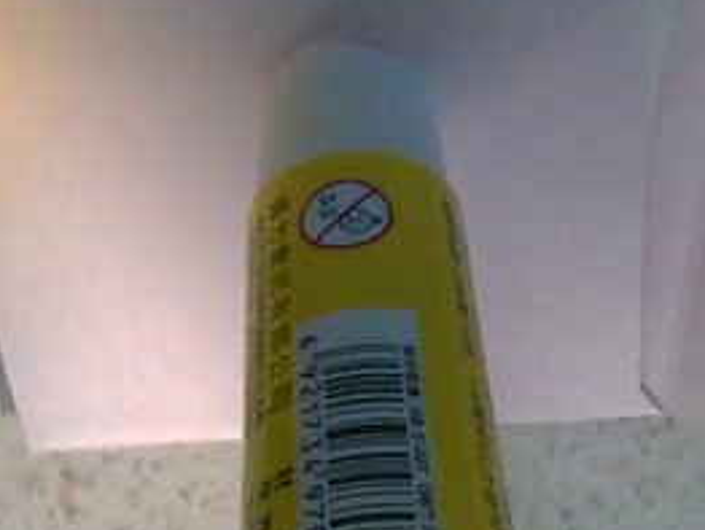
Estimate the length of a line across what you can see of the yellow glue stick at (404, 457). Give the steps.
True size ≈ 2.2 cm
Opposite edges: (246, 464), (496, 454)
Size in the image = √((496 − 246)² + (464 − 454)²) = 250 px
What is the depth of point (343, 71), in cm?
12.8
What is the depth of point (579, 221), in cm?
16.2
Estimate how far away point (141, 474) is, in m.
0.186
